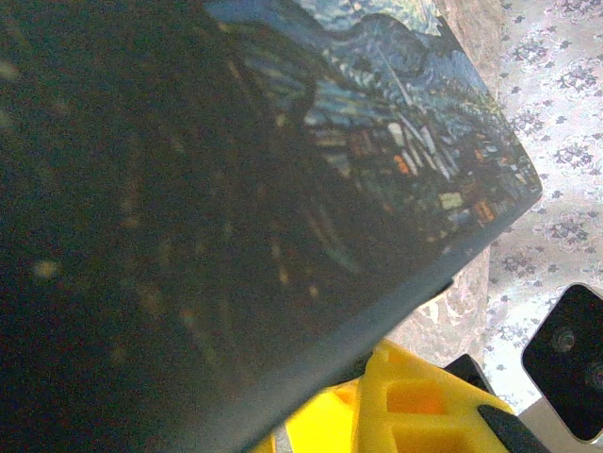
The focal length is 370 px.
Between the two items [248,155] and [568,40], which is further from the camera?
[568,40]

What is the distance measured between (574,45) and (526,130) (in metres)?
0.14

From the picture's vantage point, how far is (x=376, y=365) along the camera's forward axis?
76mm

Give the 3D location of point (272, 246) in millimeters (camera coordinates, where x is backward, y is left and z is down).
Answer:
(-63, 6, 3)

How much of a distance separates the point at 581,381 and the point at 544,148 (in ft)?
1.88

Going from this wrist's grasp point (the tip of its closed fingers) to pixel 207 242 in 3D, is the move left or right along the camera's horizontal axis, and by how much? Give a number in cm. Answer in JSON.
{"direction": "left", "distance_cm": 1.7}

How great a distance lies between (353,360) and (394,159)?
0.04 m

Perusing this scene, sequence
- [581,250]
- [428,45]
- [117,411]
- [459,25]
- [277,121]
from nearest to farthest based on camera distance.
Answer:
[117,411]
[277,121]
[428,45]
[459,25]
[581,250]

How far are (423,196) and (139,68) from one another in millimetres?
62

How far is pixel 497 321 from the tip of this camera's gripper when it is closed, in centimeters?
62.7

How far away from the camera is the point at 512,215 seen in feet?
0.33

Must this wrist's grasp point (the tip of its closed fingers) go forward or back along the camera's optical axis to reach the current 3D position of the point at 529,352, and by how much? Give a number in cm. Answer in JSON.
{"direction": "forward", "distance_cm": 5.1}

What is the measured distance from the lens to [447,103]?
3.96 inches

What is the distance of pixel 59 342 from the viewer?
0.152 ft

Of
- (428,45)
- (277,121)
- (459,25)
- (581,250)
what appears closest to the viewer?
(277,121)

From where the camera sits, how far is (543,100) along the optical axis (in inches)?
23.06

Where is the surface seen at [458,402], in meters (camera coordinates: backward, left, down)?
(-0.062, -0.026, 0.030)

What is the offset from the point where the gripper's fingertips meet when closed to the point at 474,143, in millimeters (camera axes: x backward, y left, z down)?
(-8, -45, -58)

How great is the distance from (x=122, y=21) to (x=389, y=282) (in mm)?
65

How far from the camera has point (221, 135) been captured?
64 mm

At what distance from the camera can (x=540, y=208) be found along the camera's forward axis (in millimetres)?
586

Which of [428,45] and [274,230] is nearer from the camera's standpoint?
[274,230]

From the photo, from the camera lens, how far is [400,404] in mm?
68

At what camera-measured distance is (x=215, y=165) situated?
6.2 centimetres

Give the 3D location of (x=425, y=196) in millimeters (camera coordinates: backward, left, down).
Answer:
(-84, -27, -7)

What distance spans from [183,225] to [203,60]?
0.03 meters

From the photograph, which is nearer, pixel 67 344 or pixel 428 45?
pixel 67 344
